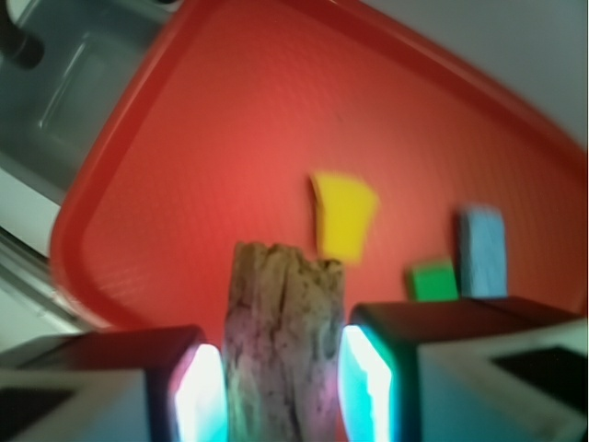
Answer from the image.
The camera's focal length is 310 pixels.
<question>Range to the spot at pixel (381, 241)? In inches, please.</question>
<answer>8.4 in</answer>
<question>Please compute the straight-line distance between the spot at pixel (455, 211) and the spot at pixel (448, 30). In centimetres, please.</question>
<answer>12.9 cm</answer>
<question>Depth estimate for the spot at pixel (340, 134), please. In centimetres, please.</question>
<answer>21.3 cm</answer>
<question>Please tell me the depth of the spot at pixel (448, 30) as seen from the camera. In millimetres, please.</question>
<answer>203 mm</answer>
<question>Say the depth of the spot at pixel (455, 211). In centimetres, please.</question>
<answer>21.1 cm</answer>
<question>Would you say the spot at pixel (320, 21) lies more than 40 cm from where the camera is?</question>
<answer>no</answer>
